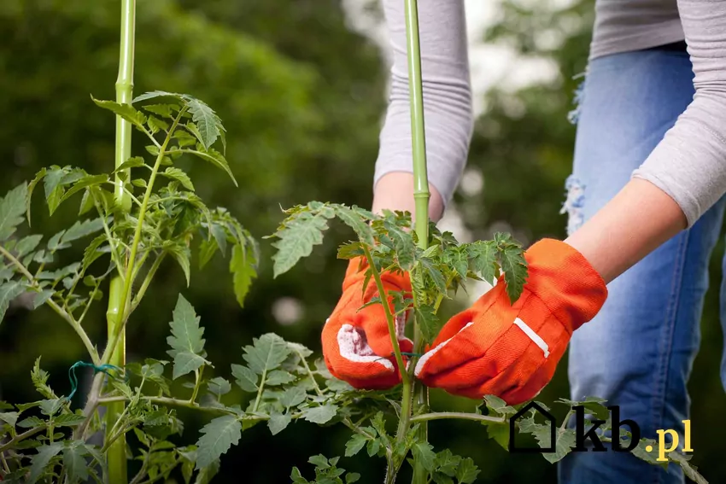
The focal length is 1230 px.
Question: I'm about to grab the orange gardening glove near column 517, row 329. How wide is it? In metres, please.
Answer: 0.11 meters

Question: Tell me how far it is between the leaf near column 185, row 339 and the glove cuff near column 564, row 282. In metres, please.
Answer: 0.40 meters

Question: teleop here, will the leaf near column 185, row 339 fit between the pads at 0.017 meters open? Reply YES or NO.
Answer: NO

